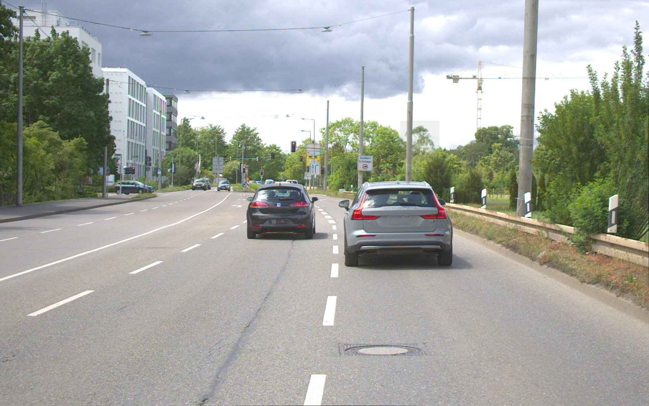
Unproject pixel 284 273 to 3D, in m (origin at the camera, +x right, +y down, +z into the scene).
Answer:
(-0.61, 1.20, 18.87)

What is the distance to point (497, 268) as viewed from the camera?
19662mm

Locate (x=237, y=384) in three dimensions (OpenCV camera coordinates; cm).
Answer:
(-63, 138, 866)

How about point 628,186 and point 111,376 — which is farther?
point 628,186

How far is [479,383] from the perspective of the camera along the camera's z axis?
8.63 metres

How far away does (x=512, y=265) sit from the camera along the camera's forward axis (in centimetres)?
2030

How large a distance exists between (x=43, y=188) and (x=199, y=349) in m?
58.8

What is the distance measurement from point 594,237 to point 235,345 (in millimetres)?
8853

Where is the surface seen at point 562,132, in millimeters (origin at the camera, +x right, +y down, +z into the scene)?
(4346, -1186, 20918)

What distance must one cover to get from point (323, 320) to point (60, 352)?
328 cm

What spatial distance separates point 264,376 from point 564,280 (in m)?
9.14

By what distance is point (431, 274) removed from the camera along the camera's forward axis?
60.0 ft

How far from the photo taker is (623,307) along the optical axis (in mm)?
13378

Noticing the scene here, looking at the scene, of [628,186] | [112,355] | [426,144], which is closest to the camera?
[112,355]

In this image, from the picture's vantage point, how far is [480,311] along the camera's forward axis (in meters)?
13.3

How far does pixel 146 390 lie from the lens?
832 cm

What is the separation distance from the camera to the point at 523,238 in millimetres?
22562

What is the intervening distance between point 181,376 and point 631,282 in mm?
6740

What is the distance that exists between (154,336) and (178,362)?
1.49m

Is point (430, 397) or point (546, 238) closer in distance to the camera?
point (430, 397)

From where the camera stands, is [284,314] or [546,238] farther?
[546,238]

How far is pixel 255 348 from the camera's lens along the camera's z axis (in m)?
10.5

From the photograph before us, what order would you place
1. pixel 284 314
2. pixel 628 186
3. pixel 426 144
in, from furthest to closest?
1. pixel 426 144
2. pixel 628 186
3. pixel 284 314
